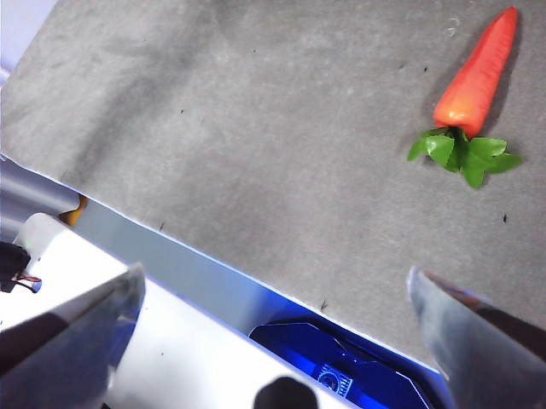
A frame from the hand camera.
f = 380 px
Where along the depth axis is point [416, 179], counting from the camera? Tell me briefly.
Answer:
I'd say 13.5 in.
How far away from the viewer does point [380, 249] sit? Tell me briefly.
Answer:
Around 13.2 in.
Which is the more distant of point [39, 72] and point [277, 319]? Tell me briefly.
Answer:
The farther one is point [277, 319].
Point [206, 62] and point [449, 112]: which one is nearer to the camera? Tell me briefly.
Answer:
Point [449, 112] is closest.
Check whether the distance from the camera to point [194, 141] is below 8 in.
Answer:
No.
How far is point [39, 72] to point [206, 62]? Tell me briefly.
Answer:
They're about 15.7 in apart.
